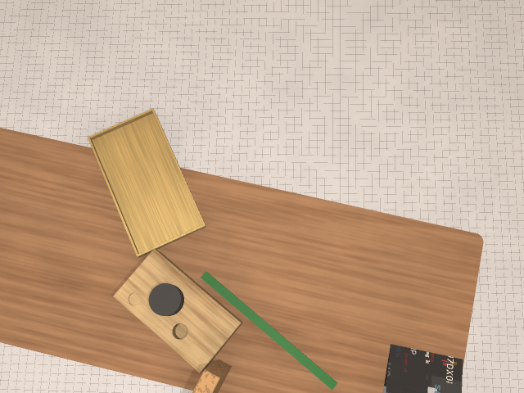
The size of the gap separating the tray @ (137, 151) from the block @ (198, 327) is 0.2 in.
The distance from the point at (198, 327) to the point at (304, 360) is 4.5 in.
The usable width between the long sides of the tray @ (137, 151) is 3.0 in.
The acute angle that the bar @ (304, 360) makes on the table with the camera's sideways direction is 40°.
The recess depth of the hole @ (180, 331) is 0.7 in.
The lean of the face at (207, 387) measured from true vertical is 90°.
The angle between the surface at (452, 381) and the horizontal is 19°.
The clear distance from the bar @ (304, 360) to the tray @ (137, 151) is 1.8 in.
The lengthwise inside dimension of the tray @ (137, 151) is 5.6 in.
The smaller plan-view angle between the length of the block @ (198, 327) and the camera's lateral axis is 40°.
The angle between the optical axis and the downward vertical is 12°.
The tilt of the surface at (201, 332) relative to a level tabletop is 0°.
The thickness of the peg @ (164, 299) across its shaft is 1.2 in.
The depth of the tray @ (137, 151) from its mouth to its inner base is 0.3 in.
